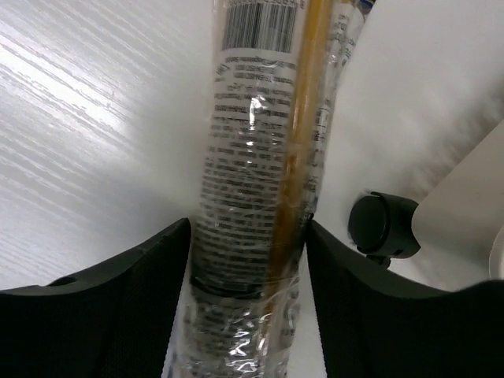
What's the black shelf wheel's width?
Maybe 0.032 m.
